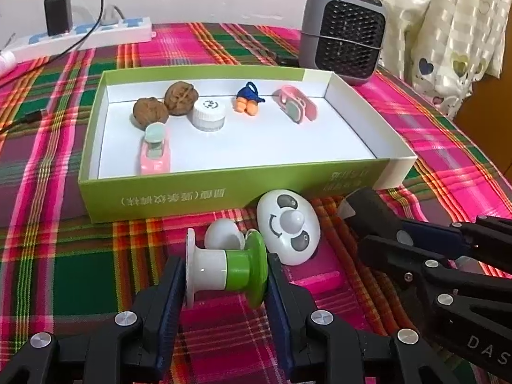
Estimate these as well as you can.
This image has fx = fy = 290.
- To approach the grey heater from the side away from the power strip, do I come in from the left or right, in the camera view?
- Right
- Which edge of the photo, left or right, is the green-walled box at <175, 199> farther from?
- Right
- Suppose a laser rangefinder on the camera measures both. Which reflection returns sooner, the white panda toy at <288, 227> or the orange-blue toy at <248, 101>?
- The white panda toy
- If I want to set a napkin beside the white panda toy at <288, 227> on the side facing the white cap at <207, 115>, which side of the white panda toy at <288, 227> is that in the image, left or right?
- Left
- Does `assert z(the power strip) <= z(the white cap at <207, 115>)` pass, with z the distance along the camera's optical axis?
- No
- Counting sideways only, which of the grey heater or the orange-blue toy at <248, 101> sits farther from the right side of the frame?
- The orange-blue toy
